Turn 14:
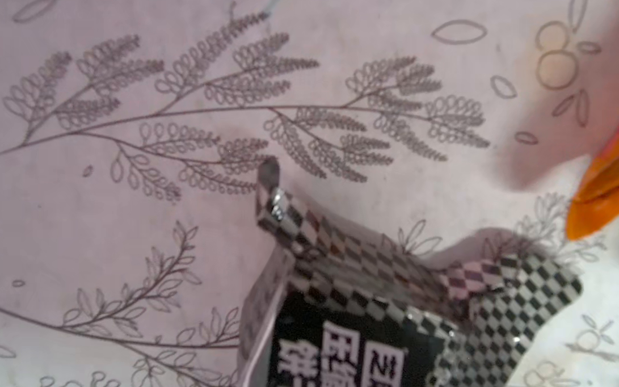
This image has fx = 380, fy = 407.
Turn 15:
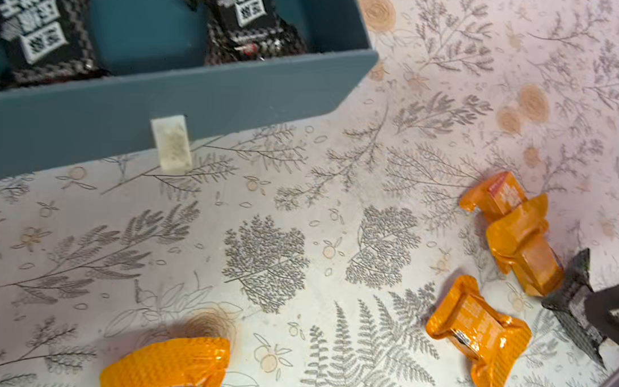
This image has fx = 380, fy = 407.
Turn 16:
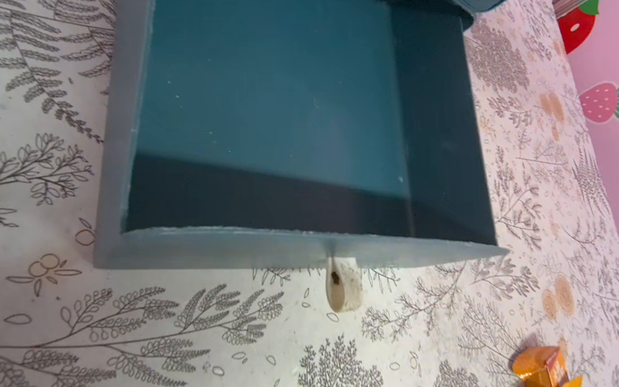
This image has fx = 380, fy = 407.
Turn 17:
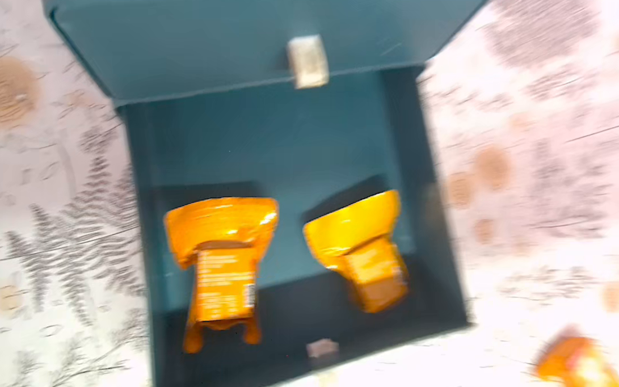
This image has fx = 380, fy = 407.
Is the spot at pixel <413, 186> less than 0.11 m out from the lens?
Nope.
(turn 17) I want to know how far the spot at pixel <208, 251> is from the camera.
0.25 m.
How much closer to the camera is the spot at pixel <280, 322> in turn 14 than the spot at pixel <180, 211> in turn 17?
0.17 m.
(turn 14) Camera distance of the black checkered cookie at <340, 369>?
0.07 m.
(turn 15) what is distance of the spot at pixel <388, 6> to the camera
0.34 m.
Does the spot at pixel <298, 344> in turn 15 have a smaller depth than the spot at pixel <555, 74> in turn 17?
Yep.
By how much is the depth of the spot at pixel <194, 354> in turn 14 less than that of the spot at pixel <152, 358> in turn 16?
0.05 m.
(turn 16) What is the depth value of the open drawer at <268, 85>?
0.20 m.
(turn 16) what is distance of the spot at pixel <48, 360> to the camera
0.13 m.
